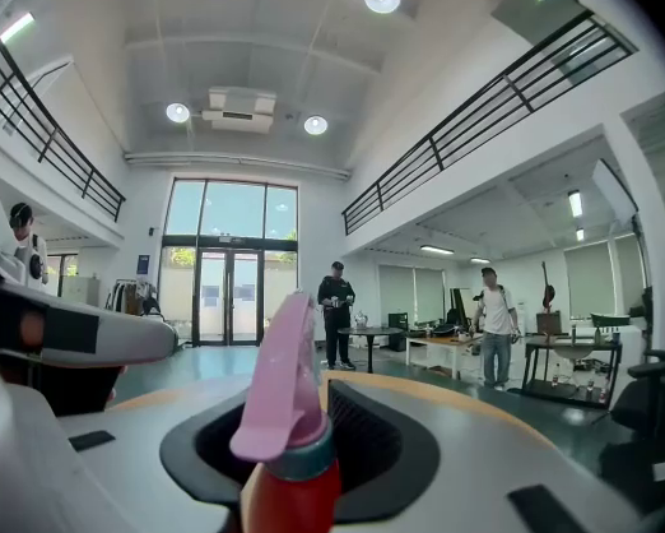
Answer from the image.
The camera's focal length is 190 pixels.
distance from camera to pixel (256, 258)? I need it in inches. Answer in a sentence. Pixel (256, 258) sits 163.0 in from the camera.
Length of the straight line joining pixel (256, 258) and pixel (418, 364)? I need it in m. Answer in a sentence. The estimated distance from pixel (418, 364) to pixel (256, 258) is 3.925 m.
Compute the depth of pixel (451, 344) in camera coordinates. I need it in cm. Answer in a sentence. Seen from the camera, pixel (451, 344) lies at a depth of 221.2 cm.
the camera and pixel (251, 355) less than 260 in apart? Yes.
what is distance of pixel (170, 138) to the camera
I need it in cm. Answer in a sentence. In camera coordinates, pixel (170, 138) has a depth of 339.8 cm.
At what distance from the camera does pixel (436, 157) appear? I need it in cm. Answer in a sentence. From the viewpoint of this photo, pixel (436, 157) is 247.2 cm away.
